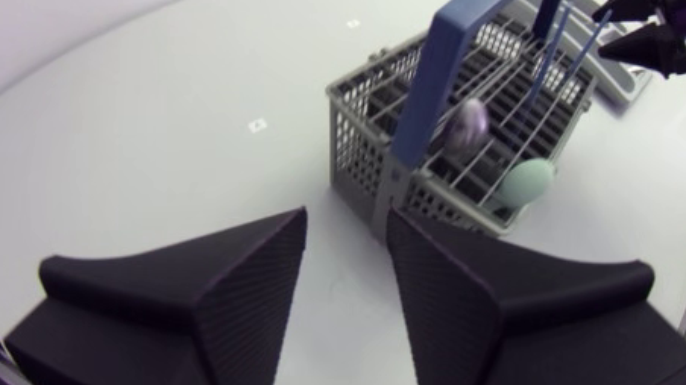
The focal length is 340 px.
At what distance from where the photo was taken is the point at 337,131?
9.92 inches

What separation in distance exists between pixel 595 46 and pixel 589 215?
0.338 meters

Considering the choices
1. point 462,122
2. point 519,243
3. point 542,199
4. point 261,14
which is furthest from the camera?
point 261,14

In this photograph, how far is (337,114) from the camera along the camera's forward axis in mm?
234

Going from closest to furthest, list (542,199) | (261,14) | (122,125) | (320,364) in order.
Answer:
(320,364) → (542,199) → (122,125) → (261,14)

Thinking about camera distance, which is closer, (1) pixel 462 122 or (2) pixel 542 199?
(1) pixel 462 122

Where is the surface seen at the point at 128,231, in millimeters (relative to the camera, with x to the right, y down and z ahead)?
(-206, 45, 286)

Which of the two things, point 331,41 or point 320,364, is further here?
point 331,41

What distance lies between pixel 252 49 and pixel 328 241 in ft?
0.956

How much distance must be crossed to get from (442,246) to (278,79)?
1.218ft

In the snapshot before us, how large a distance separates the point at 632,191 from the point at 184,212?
1.683 feet

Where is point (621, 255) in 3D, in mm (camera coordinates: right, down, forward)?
(301, 84, 282)

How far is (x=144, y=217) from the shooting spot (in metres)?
0.295

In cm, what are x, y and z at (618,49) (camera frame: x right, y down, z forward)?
(26.8, -12.5, 23.1)

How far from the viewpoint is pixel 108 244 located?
27.6 centimetres

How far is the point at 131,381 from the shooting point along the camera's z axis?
33 mm

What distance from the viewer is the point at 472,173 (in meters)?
0.218

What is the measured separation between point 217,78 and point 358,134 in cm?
25.7

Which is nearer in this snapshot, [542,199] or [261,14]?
[542,199]

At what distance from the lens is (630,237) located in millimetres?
292

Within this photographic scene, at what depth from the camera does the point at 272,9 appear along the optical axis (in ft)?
1.575

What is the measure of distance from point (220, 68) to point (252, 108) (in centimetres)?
9.1

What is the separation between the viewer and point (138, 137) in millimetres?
342
